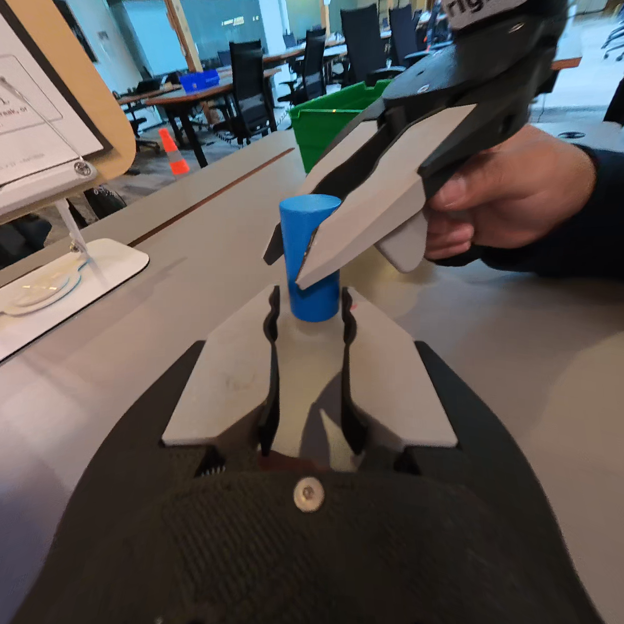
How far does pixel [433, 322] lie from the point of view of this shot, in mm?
About 220 mm.
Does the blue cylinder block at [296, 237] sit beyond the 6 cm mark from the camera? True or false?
True.
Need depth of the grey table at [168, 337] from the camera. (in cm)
About 25.4 cm.
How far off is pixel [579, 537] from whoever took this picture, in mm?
About 123 mm.
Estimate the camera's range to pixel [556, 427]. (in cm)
About 15.5 cm.
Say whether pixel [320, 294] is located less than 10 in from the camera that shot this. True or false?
True.
